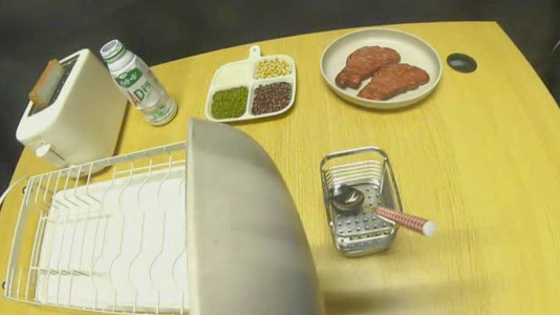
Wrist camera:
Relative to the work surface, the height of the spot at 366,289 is 0.0 cm.
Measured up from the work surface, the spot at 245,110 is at 2.2 cm.
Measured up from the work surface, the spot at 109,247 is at 1.6 cm.
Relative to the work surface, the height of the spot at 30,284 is 2.1 cm.
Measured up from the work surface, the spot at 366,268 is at 0.0 cm.
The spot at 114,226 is 1.8 cm above the work surface.
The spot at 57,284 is 1.5 cm above the work surface.
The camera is 40.2 cm above the work surface.
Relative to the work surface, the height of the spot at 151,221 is 1.6 cm.
